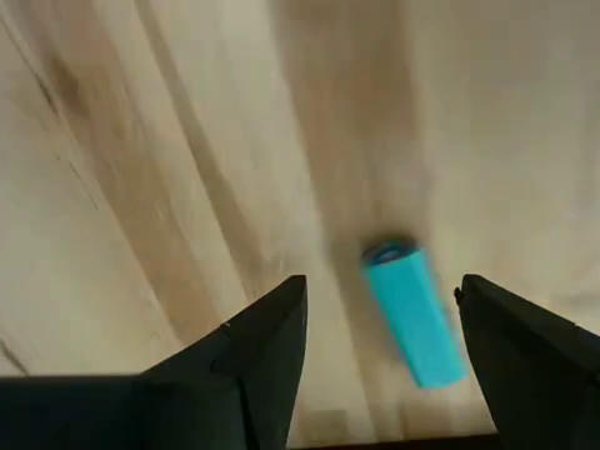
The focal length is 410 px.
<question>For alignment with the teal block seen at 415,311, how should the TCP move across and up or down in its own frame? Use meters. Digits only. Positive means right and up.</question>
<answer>0.016, -0.035</answer>
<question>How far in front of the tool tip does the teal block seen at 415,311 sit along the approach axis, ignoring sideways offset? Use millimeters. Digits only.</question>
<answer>46</answer>
